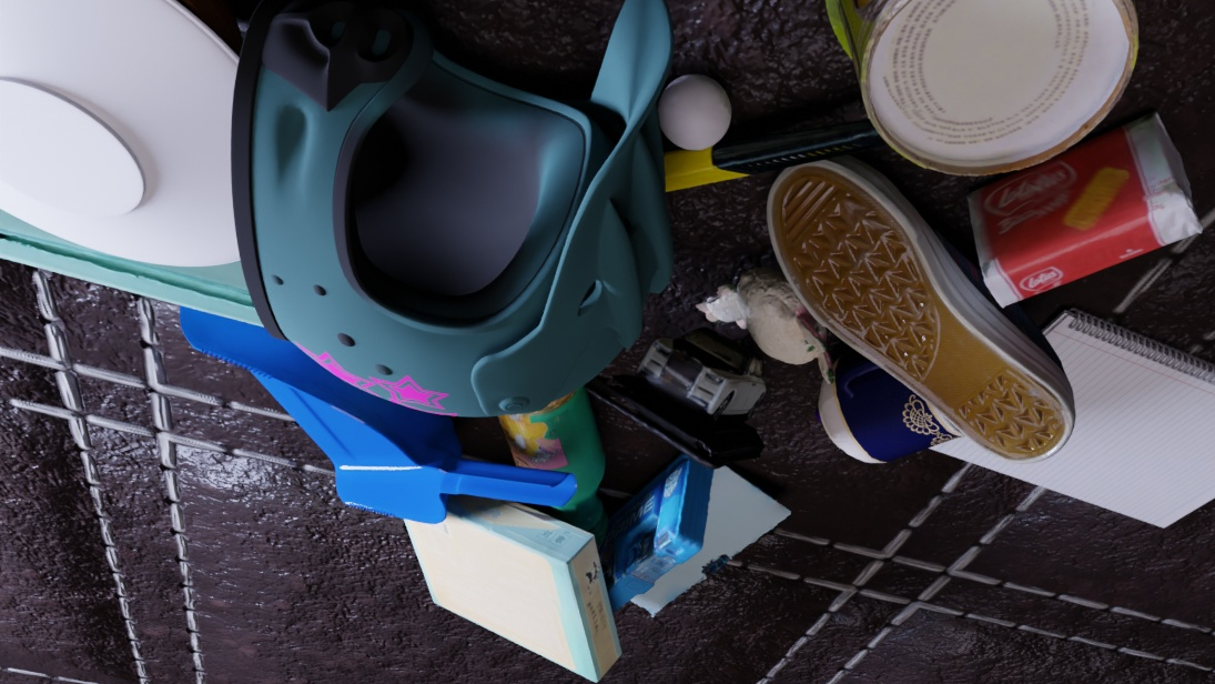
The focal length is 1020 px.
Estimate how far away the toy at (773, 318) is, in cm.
67.0
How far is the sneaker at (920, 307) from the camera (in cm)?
62.2
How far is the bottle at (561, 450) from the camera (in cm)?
79.6
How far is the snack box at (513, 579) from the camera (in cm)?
85.4
